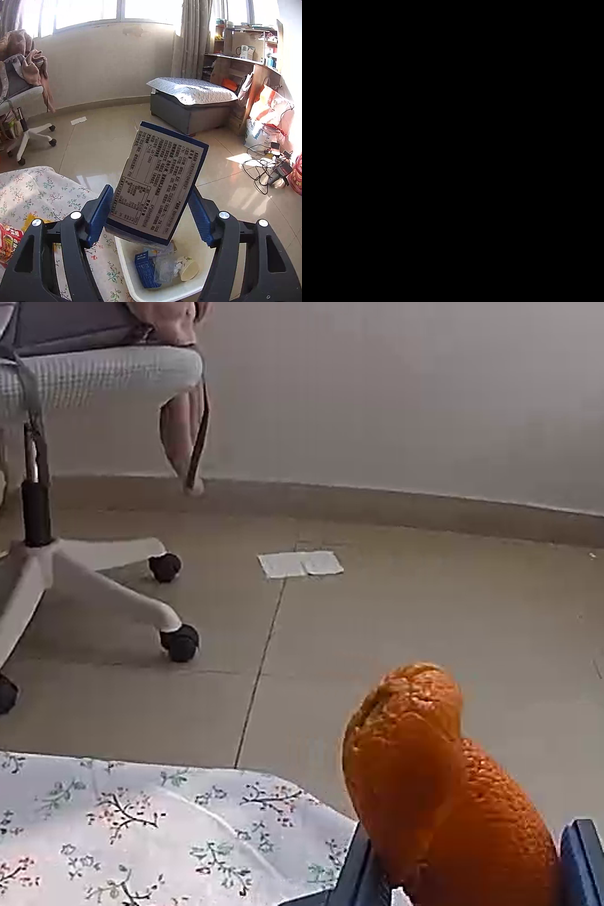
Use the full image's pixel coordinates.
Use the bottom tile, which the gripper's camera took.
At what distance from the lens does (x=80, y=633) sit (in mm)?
1232

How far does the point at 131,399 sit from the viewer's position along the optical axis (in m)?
0.939

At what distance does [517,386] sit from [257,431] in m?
0.656

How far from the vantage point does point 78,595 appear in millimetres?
1181

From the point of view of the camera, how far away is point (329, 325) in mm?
1622

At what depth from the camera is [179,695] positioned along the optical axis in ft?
3.542

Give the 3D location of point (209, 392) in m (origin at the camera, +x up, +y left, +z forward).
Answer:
(0.530, 0.251, 1.726)

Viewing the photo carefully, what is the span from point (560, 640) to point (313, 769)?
1.980 ft

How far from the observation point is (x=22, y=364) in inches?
32.87

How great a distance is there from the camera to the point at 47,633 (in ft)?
4.042

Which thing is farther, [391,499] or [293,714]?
[391,499]

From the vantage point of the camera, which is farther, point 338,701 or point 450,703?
point 338,701

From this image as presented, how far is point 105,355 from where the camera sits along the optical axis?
2.953 feet

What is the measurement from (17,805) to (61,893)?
0.096 meters

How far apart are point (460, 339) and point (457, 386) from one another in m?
0.122

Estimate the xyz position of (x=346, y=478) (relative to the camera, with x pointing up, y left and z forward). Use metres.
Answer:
(0.320, -0.106, 1.784)

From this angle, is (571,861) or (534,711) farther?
(534,711)
